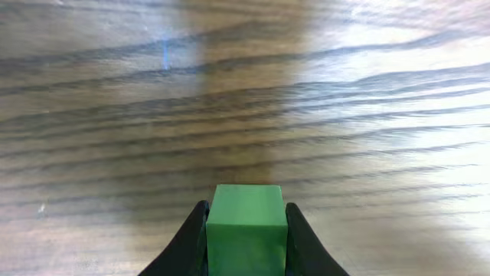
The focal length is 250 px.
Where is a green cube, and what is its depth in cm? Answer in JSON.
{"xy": [247, 222], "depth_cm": 7.8}
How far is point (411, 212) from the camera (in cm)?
12.4
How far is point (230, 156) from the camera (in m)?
0.110
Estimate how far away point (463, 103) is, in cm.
10.9
